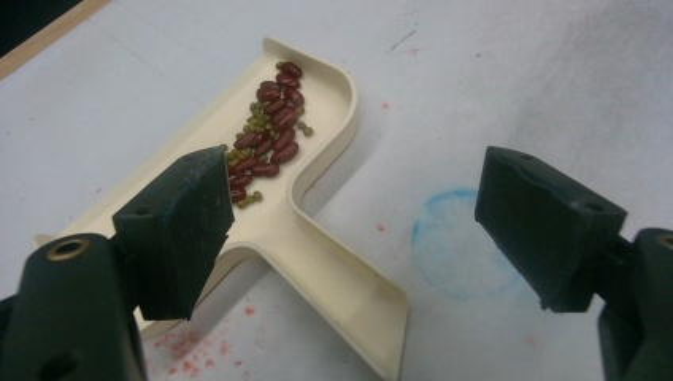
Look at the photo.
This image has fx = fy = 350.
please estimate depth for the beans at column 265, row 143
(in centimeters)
19.1 cm
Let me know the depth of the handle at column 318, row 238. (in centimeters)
16.1 cm
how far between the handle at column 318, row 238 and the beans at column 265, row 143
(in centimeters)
6.5 cm
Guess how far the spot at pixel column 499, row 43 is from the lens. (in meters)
0.192 m
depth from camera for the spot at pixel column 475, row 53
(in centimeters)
19.3 cm
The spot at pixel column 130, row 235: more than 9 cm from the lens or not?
no
